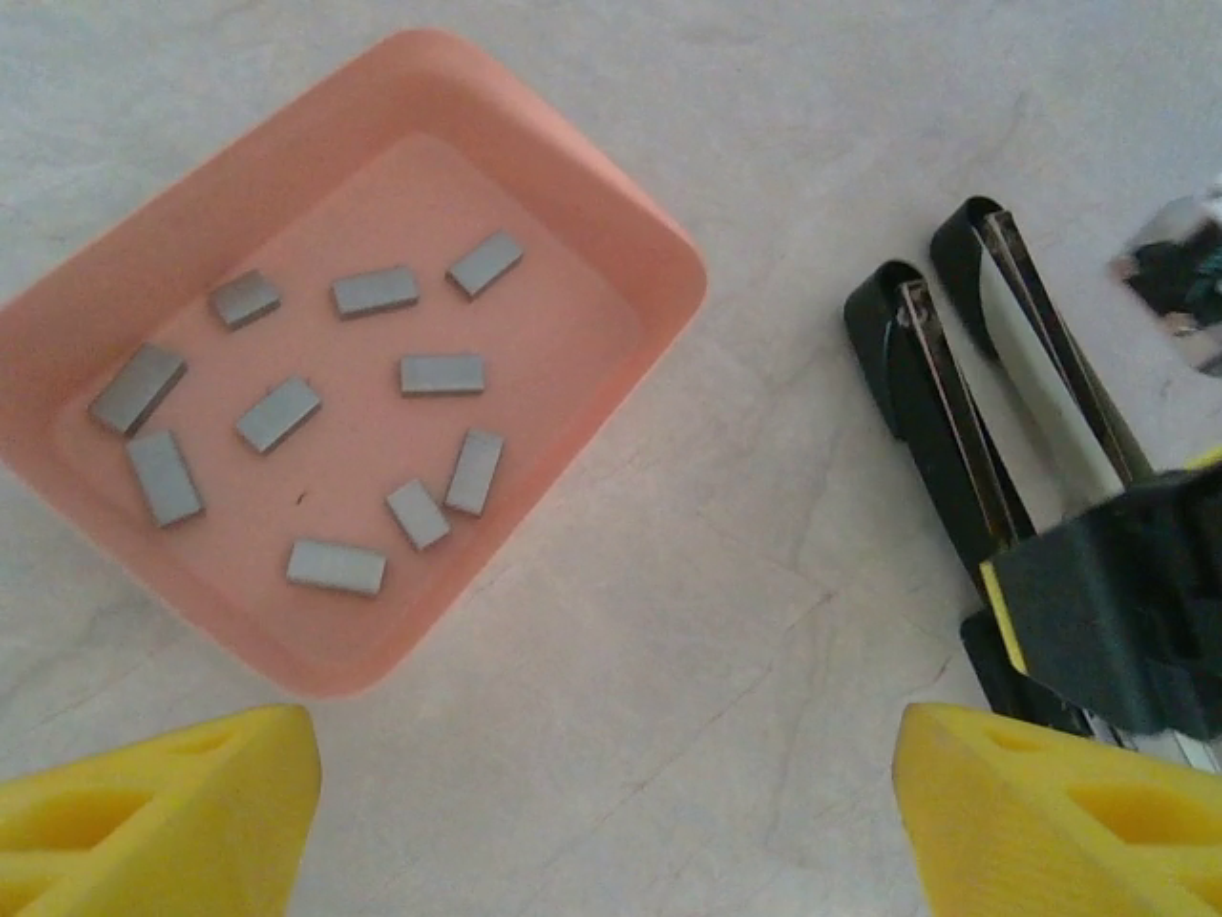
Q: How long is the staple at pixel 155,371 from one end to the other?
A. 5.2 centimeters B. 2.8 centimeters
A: B. 2.8 centimeters
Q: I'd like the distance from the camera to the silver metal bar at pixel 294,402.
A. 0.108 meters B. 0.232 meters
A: B. 0.232 meters
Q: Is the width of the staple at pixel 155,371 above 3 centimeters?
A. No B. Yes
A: A. No
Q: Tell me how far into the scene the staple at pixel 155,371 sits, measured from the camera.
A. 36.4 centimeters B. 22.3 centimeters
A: B. 22.3 centimeters
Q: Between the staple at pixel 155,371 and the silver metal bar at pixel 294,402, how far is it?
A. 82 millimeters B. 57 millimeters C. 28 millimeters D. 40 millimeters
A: D. 40 millimeters
